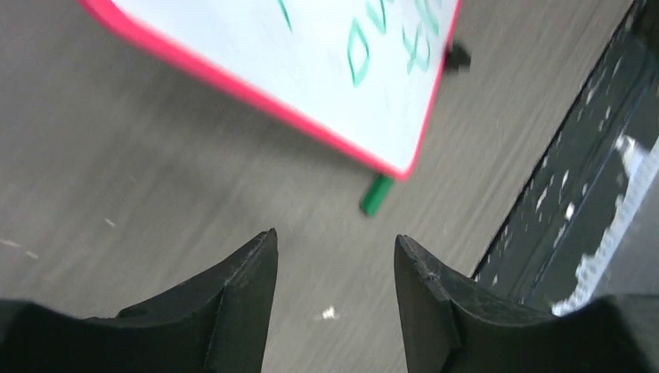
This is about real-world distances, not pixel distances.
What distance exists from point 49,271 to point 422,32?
32.6cm

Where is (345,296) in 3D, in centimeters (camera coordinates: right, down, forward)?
(1.5, 9.7, 33.4)

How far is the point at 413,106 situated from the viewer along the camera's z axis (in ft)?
0.974

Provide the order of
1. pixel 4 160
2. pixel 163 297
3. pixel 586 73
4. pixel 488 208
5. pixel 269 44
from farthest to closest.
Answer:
pixel 586 73 > pixel 488 208 > pixel 4 160 > pixel 269 44 > pixel 163 297

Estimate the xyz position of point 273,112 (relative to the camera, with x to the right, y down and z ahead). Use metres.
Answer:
(-0.025, -0.033, 0.172)

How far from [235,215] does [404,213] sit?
0.486 ft

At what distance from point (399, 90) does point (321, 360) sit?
0.233 metres

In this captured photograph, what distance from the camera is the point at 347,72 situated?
0.693ft

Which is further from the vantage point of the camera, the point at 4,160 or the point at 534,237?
the point at 534,237

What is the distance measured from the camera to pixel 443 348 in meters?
0.074

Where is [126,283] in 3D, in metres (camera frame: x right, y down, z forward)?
(-0.156, 0.075, 0.296)

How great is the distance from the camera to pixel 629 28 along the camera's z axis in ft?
1.328

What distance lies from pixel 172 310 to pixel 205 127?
0.254 meters

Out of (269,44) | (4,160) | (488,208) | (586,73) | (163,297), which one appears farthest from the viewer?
(586,73)

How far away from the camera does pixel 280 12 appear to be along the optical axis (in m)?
0.160

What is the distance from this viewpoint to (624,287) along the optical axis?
0.398m

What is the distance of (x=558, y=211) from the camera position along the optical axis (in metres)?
0.383

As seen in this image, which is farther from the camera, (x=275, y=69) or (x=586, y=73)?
(x=586, y=73)

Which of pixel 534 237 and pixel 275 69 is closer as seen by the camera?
pixel 275 69

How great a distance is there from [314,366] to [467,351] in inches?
11.67

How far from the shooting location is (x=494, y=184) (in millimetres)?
368

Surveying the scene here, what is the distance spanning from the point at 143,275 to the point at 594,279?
432 millimetres

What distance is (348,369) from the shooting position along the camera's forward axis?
13.16 inches
